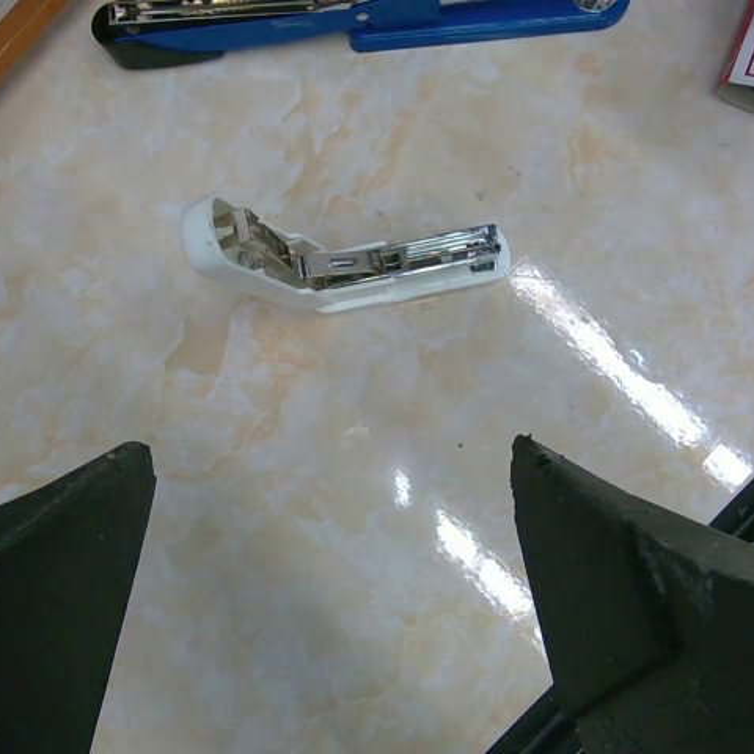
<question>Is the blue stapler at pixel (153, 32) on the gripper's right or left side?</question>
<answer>For the blue stapler at pixel (153, 32), it's left.</answer>
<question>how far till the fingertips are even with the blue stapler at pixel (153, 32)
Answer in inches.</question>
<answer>Around 10.5 in forward.</answer>
